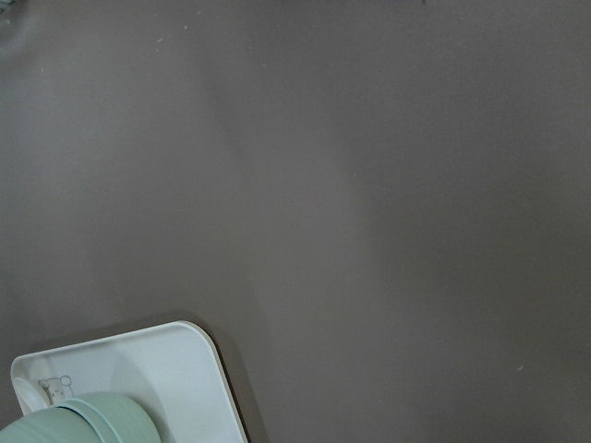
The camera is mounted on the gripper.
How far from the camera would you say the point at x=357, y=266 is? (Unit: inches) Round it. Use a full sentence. In camera coordinates, the point at x=357, y=266 has a depth of 13 in.
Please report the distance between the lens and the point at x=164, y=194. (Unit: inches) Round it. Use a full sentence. Looking through the camera, the point at x=164, y=194 is about 15 in away.
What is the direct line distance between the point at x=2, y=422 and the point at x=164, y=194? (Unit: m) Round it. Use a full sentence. A straight line from the point at x=2, y=422 to the point at x=164, y=194 would be 0.42 m long.
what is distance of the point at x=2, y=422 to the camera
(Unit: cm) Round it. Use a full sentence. The distance from the camera to the point at x=2, y=422 is 55 cm.
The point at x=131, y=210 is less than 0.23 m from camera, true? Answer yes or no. no
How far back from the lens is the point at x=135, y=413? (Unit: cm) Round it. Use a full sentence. The camera sees the point at x=135, y=413 at a depth of 40 cm.
